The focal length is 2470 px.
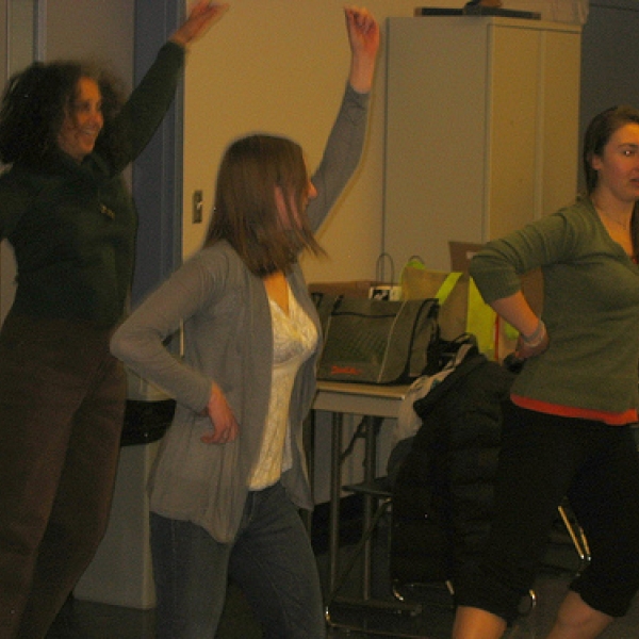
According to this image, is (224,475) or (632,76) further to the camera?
(632,76)

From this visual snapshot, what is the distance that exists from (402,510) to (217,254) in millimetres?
2552

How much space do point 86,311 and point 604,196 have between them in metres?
1.25

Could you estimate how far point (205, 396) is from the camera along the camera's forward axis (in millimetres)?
4280

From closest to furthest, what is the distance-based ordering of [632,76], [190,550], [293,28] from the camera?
1. [190,550]
2. [293,28]
3. [632,76]

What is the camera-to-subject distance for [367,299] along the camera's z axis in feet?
28.3

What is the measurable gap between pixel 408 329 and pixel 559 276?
265 centimetres

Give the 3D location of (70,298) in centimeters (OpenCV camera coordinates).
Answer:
(-59, -5, 583)

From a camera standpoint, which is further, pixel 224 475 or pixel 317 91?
pixel 317 91

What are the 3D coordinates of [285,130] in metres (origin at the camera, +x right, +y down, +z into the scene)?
(-0.13, -0.76, 9.88)

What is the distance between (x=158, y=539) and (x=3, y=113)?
1864 mm

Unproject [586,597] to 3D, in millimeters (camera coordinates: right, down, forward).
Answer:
(626, 653, 5787)

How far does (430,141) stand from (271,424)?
6.17 m

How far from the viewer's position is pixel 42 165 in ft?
19.1

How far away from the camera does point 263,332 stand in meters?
4.46

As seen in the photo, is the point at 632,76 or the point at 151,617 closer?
the point at 151,617

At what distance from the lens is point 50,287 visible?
581 cm

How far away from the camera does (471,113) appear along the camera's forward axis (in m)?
10.4

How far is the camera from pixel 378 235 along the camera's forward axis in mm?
10920

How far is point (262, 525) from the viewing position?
14.9 feet

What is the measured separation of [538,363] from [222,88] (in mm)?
3715

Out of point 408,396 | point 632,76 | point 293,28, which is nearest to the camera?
point 408,396

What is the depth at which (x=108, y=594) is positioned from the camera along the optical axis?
809cm
